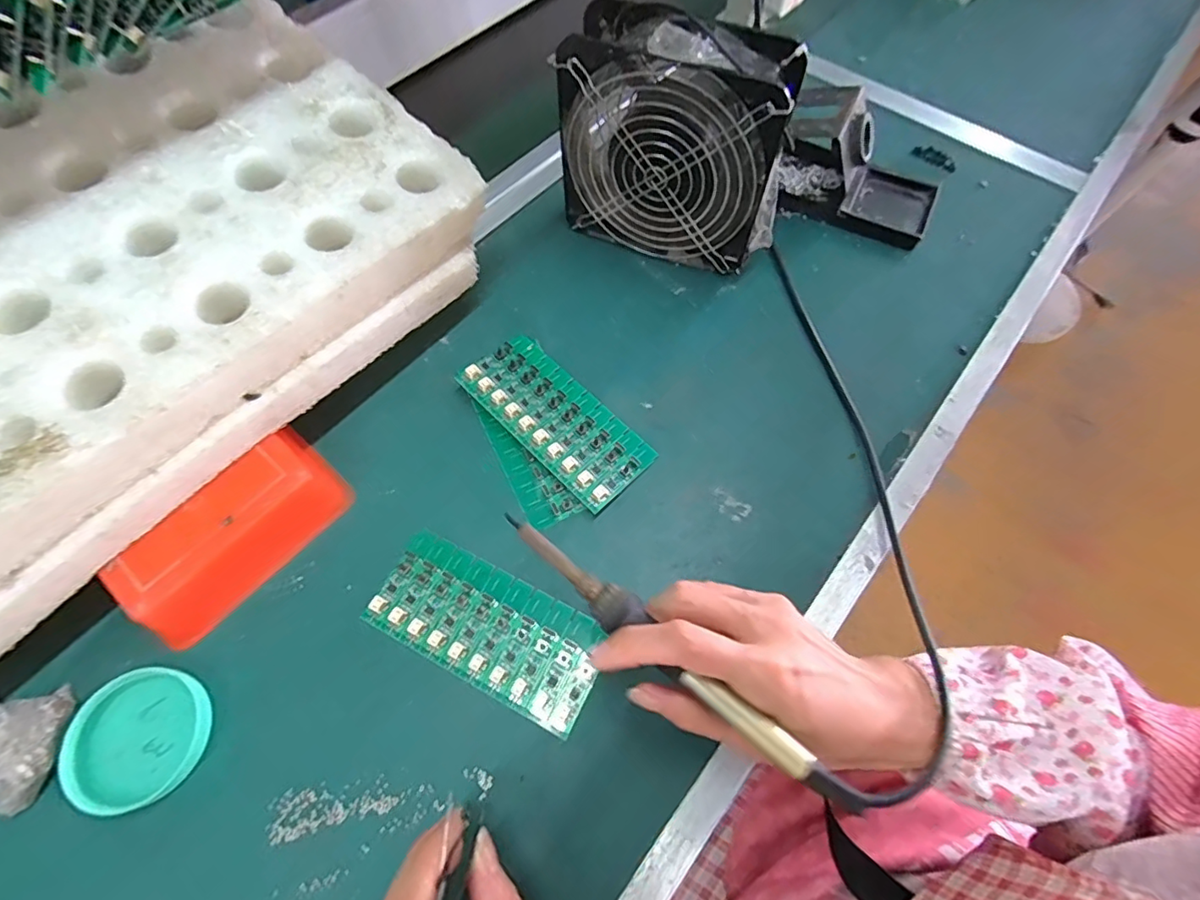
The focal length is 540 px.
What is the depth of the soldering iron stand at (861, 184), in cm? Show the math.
Edge pixels: (787, 142), (938, 190)
Physical size ≈ 13.2 cm
Apparent size = √((938 - 787)² + (190 - 142)²) = 158 px
Depth = focal length × physical size / apparent size = 540 × 13.2 / 158 = 45.1 cm
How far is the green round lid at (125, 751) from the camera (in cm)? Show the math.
Edge pixels: (61, 742), (209, 741)
Physical size ≈ 7.9 cm
Apparent size = √((209 - 61)² + (742 - 741)²) = 148 px
Depth = focal length × physical size / apparent size = 540 × 7.9 / 148 = 28.8 cm
